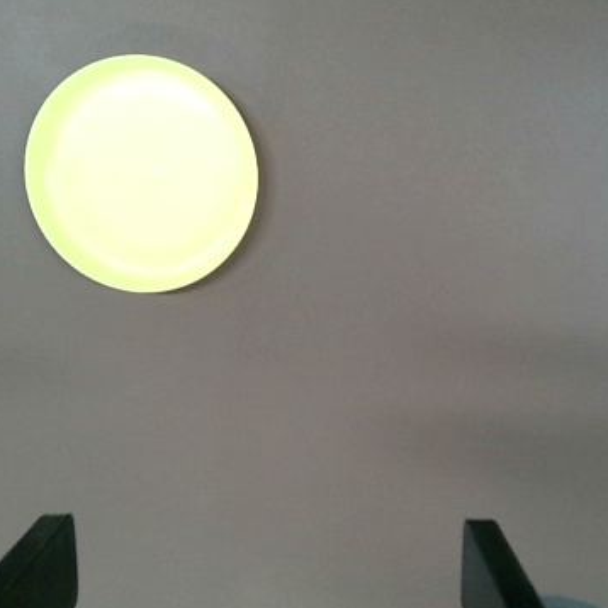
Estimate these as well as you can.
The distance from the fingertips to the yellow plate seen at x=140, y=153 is 0.425 m.
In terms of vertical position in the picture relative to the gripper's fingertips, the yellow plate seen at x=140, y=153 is further up.
